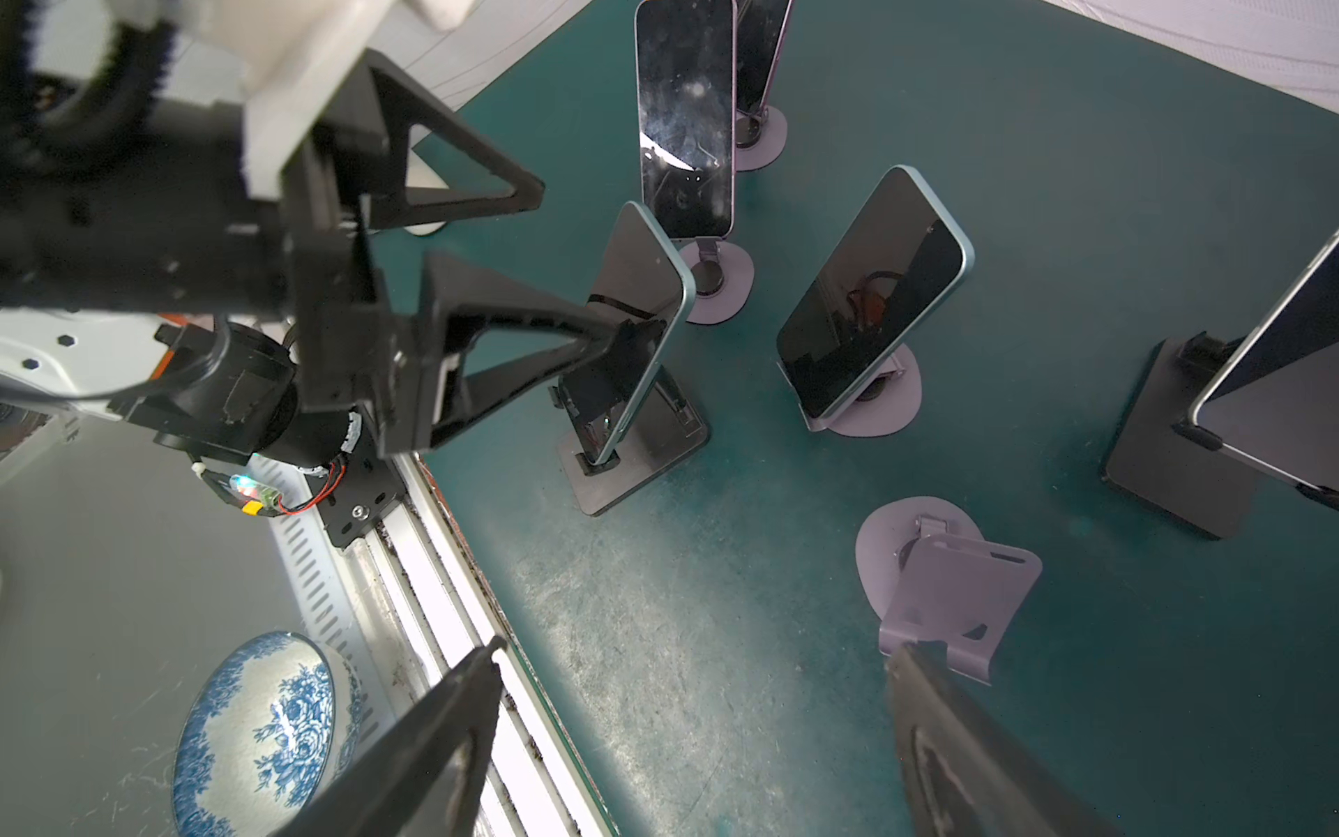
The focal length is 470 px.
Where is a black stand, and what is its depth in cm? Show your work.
Location: (667, 431)
Opposite edges: (571, 484), (688, 402)
Span in the image = sqrt((688 - 571)^2 + (484 - 402)^2) = 143 px
Physical span: about 11.3 cm
Distance = focal length * physical span / span in the image = 470 * 11.3 / 143 = 37.1 cm
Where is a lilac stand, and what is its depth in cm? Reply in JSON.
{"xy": [946, 582], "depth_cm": 24.3}
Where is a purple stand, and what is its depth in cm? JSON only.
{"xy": [713, 309], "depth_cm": 41.2}
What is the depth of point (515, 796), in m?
0.31
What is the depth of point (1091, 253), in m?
0.36
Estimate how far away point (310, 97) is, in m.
0.12
